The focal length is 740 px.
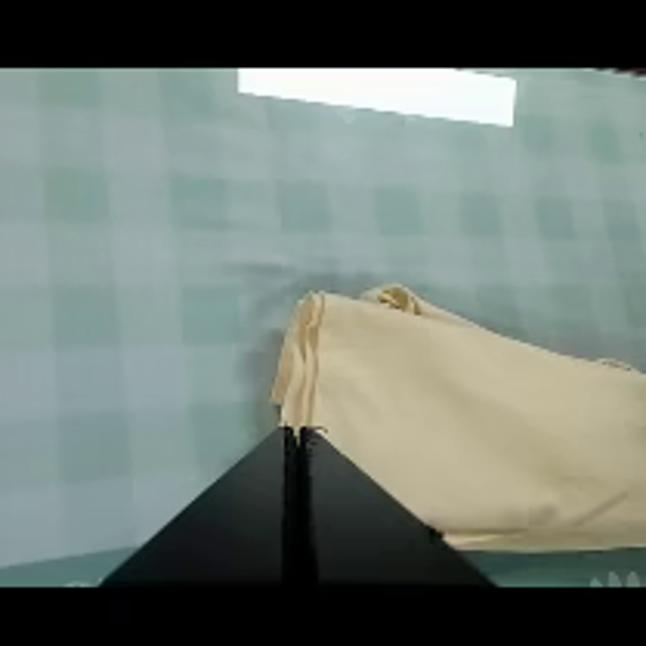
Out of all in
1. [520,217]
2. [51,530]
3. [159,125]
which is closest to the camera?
[51,530]

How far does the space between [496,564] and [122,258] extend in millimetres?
322

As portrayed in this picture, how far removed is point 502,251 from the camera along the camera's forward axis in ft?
1.933

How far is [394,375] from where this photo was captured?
49.3cm

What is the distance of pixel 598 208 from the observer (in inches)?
25.61

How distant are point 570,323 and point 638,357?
0.241 feet

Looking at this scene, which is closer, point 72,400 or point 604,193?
point 72,400

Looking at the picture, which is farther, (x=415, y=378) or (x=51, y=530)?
(x=415, y=378)

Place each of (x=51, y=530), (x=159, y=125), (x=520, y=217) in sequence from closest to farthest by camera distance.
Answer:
1. (x=51, y=530)
2. (x=159, y=125)
3. (x=520, y=217)

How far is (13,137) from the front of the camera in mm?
444

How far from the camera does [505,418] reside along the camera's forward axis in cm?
51.5

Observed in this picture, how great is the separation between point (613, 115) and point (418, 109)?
217 mm

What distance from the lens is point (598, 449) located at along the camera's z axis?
54.0cm

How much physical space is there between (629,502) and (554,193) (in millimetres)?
258

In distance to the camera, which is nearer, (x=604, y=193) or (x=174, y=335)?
(x=174, y=335)

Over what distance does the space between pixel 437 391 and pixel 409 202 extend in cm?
15.0

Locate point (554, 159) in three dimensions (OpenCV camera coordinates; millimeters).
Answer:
(198, -140, 643)

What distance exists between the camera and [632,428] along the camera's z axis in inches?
21.88

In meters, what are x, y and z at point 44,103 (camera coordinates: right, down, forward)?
(-0.172, -0.136, 0.458)

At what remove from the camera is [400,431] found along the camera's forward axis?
488mm

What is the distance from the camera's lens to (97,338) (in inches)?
17.07

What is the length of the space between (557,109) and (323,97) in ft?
0.767

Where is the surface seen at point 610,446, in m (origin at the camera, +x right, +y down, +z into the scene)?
(0.210, 0.091, 0.545)
